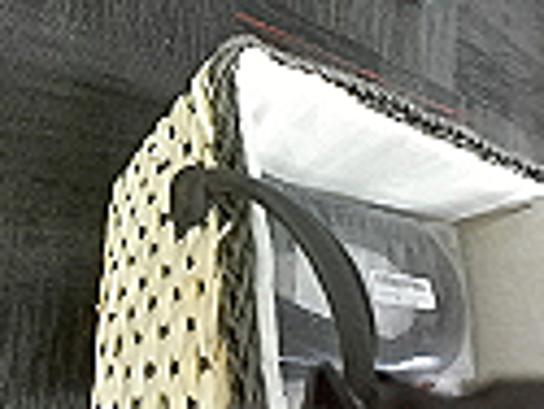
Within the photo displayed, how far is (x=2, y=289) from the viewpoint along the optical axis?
402 mm

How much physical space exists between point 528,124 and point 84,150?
1326mm

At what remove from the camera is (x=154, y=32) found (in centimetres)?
52.4

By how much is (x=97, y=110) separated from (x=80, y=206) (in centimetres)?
11.9

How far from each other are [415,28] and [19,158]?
0.84m

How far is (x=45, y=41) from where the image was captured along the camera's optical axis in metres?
0.45

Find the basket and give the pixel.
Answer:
(167, 328)

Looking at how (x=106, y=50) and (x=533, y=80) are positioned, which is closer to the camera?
(x=106, y=50)

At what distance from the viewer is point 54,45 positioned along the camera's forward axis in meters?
0.45

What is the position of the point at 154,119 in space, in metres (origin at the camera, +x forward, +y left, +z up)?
(0.515, 0.154, 0.111)

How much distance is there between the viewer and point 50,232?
1.421ft

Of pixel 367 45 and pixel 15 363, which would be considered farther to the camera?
pixel 367 45

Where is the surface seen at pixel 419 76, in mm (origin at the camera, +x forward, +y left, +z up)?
(902, -339, 294)

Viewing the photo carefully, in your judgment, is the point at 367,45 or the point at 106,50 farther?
the point at 367,45

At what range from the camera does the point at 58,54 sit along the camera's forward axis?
453 millimetres

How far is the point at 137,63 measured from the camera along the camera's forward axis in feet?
1.67

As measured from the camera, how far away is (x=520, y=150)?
1.21m

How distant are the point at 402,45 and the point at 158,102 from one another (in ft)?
1.96

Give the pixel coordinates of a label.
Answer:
(398,289)
